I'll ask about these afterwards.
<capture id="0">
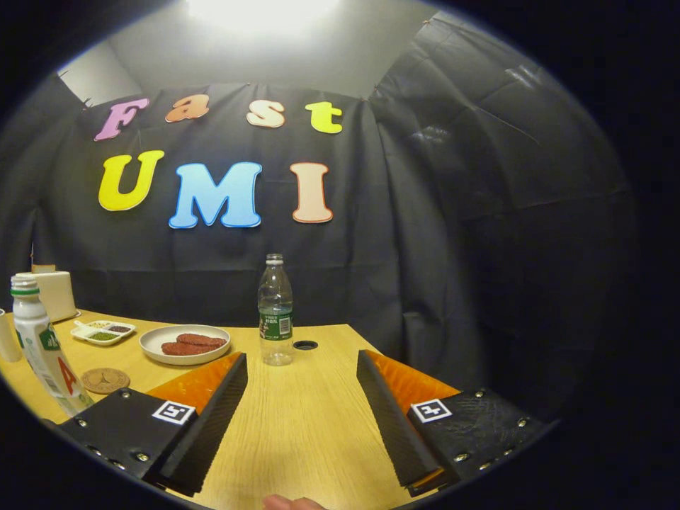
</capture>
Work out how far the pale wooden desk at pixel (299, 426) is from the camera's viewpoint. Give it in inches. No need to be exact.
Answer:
Approx. 7 in.
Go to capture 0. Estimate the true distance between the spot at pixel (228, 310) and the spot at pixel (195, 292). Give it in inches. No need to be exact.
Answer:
Approx. 5 in.
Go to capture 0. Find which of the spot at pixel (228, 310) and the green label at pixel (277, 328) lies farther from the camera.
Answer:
The spot at pixel (228, 310).
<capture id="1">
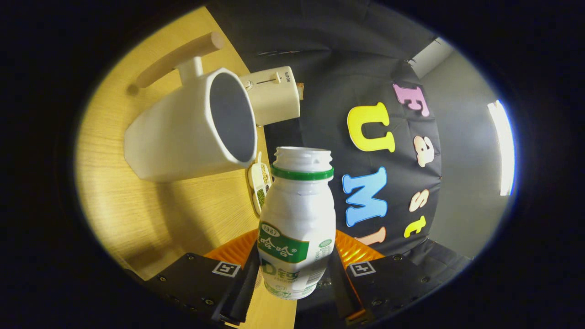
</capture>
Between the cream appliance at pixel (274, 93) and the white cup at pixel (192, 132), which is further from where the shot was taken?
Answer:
The cream appliance.
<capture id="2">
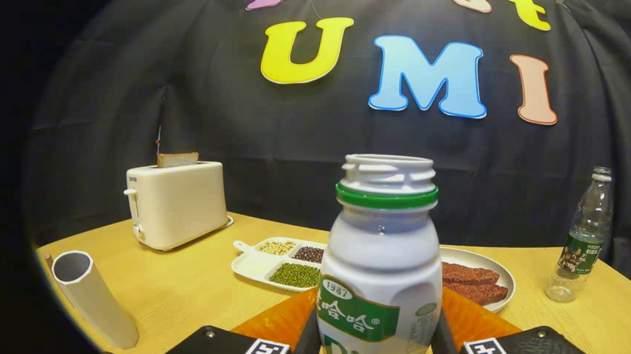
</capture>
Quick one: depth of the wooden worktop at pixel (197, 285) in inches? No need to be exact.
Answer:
Approx. 11 in.
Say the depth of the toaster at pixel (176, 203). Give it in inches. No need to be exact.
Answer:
Approx. 15 in.
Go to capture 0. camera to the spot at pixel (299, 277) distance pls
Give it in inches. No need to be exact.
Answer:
Approx. 31 in.
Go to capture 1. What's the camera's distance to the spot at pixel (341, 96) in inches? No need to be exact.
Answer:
Approx. 29 in.
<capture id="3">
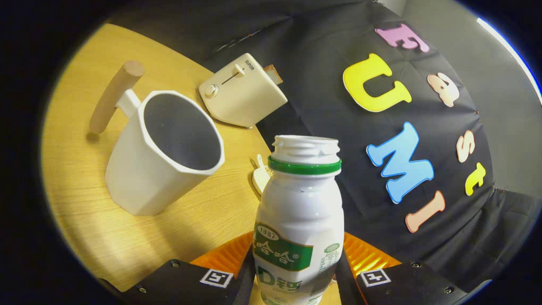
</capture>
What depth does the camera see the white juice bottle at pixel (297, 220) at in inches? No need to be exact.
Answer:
Approx. 3 in.
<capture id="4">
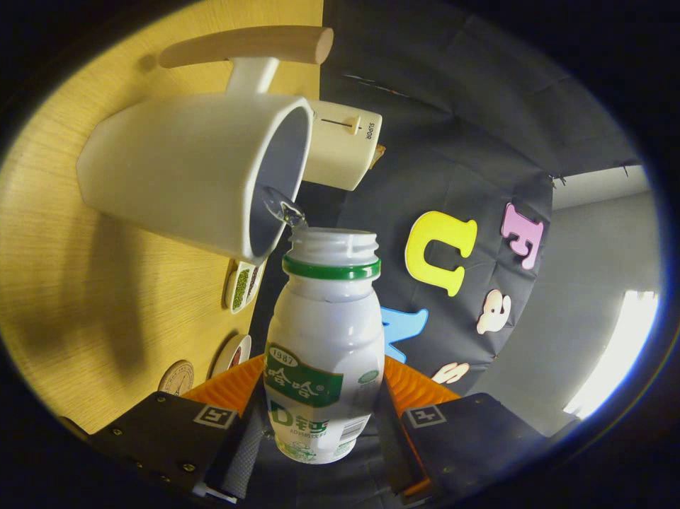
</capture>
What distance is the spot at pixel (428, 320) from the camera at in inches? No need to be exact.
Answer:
Approx. 32 in.
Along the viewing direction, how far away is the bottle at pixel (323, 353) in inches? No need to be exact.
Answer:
Approx. 3 in.
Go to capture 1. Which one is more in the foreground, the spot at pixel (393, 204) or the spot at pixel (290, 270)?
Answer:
The spot at pixel (290, 270).
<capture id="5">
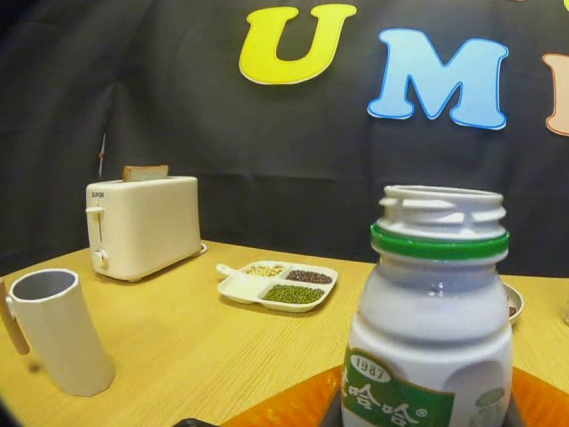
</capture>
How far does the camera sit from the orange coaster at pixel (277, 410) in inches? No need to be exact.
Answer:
Approx. 4 in.
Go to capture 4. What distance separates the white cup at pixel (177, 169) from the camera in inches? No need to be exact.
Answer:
Approx. 2 in.
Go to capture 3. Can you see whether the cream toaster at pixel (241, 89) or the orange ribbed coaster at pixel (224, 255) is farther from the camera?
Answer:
The cream toaster.
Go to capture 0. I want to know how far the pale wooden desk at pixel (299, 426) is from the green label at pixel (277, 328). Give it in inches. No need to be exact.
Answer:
Approx. 8 in.
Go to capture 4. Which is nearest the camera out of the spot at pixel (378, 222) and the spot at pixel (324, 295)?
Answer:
The spot at pixel (324, 295).
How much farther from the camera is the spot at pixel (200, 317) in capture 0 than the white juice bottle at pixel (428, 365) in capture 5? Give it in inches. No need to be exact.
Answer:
23 in.
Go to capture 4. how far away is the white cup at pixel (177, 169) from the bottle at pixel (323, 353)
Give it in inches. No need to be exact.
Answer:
Approx. 3 in.
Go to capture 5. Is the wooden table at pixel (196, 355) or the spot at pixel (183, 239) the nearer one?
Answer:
The wooden table at pixel (196, 355).
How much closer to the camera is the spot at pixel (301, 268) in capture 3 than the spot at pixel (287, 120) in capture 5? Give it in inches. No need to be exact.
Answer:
28 in.
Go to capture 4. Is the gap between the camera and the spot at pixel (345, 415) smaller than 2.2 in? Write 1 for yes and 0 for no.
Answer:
0
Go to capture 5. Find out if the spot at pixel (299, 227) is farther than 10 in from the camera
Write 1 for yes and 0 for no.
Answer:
1
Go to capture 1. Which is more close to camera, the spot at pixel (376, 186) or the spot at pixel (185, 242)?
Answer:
The spot at pixel (185, 242).
